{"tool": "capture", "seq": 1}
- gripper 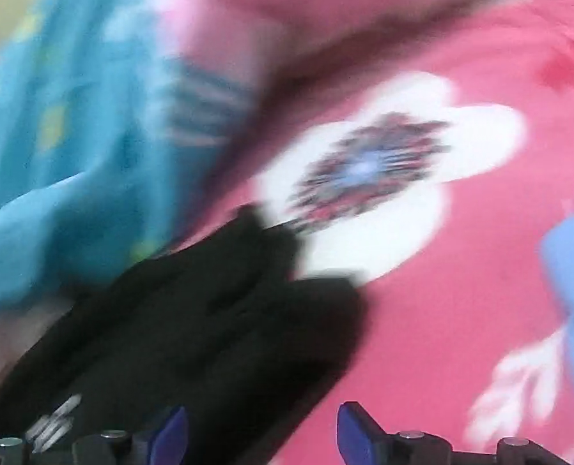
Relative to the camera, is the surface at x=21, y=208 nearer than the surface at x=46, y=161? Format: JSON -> {"estimate": true}
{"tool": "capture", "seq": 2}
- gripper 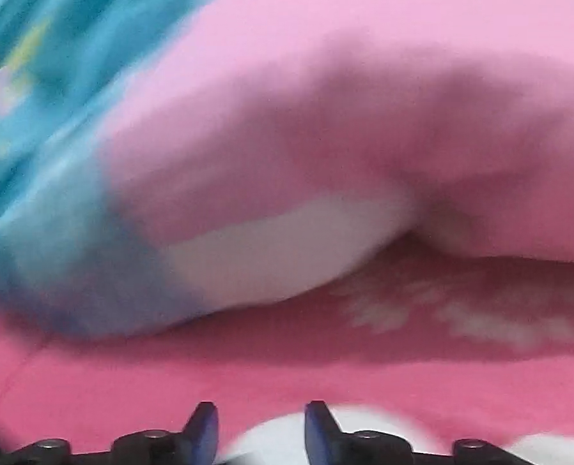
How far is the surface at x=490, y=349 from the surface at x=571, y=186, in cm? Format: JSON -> {"estimate_cm": 8.0}
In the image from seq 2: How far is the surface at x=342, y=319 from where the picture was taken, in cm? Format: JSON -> {"estimate_cm": 22.3}
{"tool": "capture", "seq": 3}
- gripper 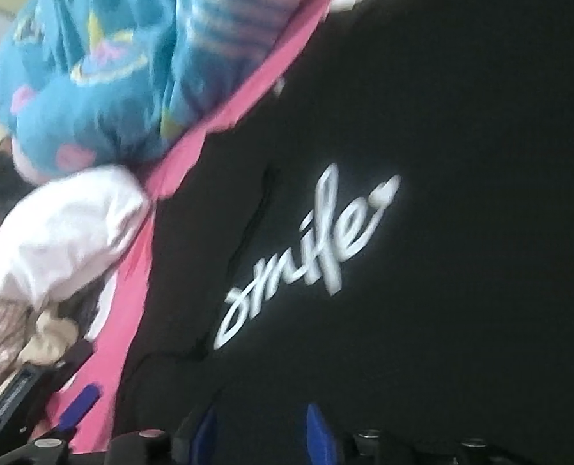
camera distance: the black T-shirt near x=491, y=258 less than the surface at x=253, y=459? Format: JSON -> {"estimate": true}
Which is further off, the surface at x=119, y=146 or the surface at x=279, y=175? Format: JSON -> {"estimate": "surface at x=119, y=146"}
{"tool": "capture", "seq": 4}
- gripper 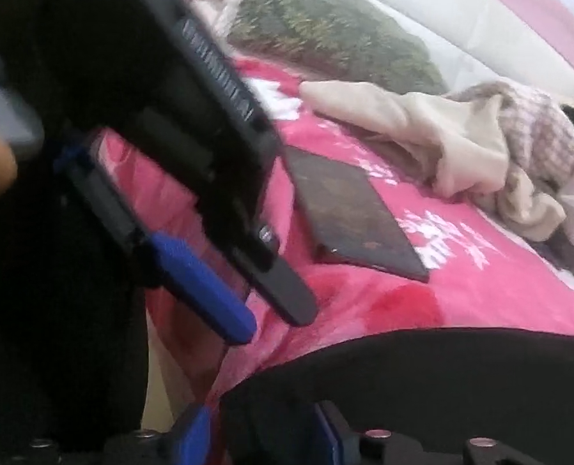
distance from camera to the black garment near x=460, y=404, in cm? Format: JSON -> {"estimate_cm": 18.0}
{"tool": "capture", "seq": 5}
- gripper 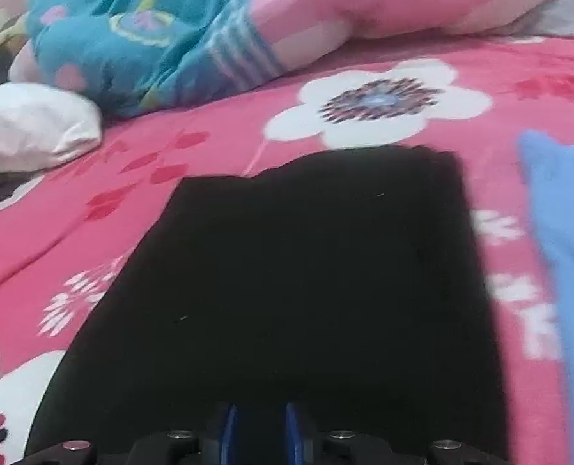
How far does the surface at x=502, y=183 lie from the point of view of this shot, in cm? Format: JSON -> {"estimate_cm": 30.5}
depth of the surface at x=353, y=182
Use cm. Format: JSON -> {"estimate_cm": 31.6}
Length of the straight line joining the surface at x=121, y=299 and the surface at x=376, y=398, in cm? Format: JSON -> {"estimate_cm": 17.6}
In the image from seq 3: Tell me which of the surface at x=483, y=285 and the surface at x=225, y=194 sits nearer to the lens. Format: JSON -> {"estimate": "surface at x=483, y=285"}
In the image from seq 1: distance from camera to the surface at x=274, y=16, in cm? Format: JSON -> {"estimate_cm": 43.1}
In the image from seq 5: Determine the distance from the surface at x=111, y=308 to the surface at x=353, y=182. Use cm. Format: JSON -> {"estimate_cm": 17.6}
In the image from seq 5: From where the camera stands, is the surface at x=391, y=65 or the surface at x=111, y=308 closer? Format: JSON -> {"estimate": "surface at x=111, y=308"}
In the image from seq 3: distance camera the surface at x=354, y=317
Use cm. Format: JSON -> {"estimate_cm": 24.0}
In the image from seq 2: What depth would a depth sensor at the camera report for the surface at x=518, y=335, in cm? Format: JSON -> {"estimate_cm": 19.8}
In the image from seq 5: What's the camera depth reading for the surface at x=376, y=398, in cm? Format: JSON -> {"estimate_cm": 17.7}
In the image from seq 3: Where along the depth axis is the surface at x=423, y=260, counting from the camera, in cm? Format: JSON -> {"estimate_cm": 22.2}
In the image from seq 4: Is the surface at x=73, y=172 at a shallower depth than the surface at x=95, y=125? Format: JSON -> {"estimate": false}
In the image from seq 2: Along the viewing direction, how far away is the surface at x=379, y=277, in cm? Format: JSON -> {"estimate_cm": 24.0}
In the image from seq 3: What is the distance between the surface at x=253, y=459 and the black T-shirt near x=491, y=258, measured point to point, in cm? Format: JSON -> {"estimate_cm": 16.5}
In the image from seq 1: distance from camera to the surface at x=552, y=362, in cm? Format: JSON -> {"estimate_cm": 14.0}
